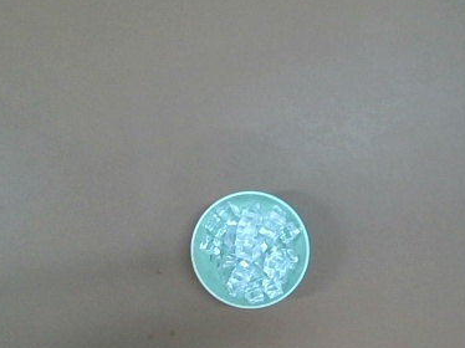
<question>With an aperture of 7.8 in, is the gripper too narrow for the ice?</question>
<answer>No</answer>
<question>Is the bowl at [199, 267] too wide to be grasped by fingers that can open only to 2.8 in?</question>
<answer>Yes</answer>
